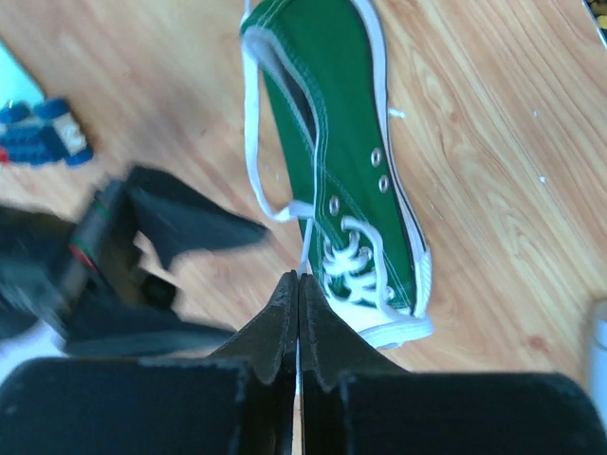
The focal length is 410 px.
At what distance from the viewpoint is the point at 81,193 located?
0.469 m

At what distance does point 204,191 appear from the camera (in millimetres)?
368

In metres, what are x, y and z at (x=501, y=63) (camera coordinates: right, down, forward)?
(0.101, -0.084, 0.209)

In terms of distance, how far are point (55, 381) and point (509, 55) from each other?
0.234 meters

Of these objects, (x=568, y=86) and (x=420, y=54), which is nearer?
(x=568, y=86)

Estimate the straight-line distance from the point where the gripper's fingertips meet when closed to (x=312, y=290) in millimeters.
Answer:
26

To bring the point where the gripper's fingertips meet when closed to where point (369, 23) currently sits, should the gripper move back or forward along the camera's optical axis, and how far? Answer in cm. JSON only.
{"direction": "forward", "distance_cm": 6.1}

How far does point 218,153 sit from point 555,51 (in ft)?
0.772

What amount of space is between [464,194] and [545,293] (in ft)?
0.299

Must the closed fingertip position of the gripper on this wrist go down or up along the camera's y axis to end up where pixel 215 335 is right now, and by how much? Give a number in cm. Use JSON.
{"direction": "down", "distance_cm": 2.9}

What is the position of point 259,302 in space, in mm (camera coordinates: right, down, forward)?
(-47, 80, 435)

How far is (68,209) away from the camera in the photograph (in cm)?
50.4

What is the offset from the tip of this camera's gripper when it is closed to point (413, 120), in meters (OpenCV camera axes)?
(0.068, -0.083, 0.097)

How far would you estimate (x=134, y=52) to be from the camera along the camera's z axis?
31.2 cm

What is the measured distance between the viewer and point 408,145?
0.257 metres

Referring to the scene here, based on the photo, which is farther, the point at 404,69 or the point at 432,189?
the point at 432,189

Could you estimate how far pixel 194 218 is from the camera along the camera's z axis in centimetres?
21.5

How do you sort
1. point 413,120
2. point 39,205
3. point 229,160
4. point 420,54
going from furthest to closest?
point 39,205, point 229,160, point 413,120, point 420,54

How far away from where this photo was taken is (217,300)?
0.470 m

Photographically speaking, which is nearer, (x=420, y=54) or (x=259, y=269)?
(x=420, y=54)

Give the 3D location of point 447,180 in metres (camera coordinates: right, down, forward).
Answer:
(0.091, -0.030, 0.259)

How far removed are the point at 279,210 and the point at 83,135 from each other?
215 mm

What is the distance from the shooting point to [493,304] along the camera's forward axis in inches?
11.79

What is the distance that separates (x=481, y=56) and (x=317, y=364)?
0.656ft

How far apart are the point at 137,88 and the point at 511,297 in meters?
0.328

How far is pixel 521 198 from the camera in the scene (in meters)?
0.245

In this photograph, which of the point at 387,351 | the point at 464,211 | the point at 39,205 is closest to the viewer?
the point at 464,211
